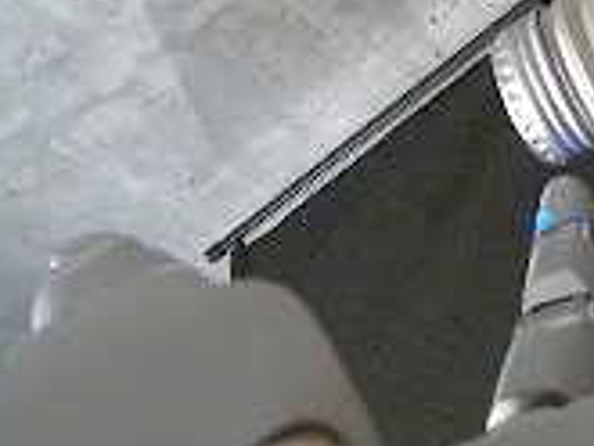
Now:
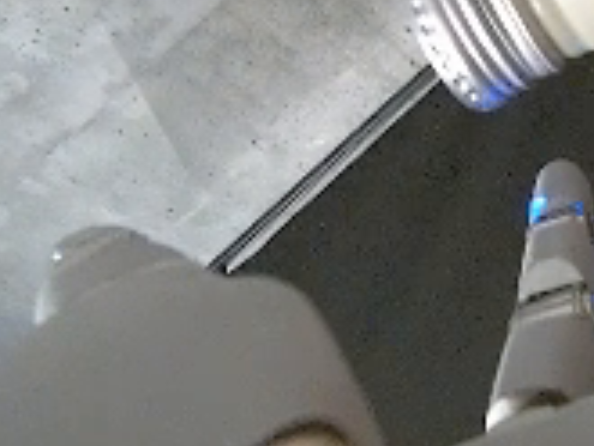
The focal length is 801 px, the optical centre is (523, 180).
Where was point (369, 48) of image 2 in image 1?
[395, 36]
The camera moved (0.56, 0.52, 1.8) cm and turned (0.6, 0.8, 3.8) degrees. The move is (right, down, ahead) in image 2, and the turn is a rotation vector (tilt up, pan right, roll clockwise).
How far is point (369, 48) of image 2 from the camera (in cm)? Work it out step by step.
In image 1: (395, 36)
Lens distortion: small, but non-square pixels can throw off triangulation
Depth by eye ≈ 104.5 cm
